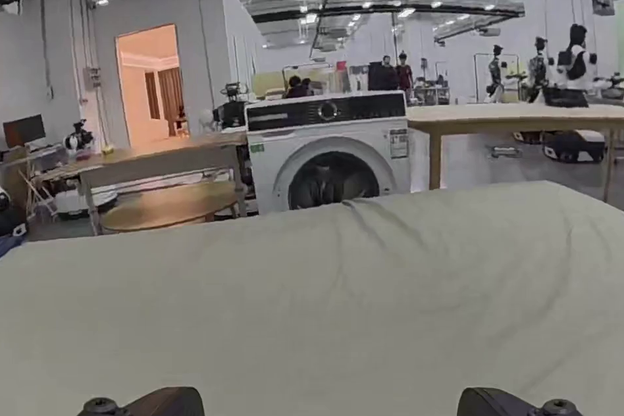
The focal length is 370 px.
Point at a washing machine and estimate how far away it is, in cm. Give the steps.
Location: (318, 150)
Endpoints: (250, 158), (408, 141)
Apparent size = √((408 − 250)² + (158 − 141)²) = 159 px
True size ≈ 57.9 cm
Depth = focal length × true size ÷ apparent size = 370 × 57.9 ÷ 159 = 134.7 cm
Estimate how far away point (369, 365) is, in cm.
39.5
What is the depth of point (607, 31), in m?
4.76
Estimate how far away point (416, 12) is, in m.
7.15
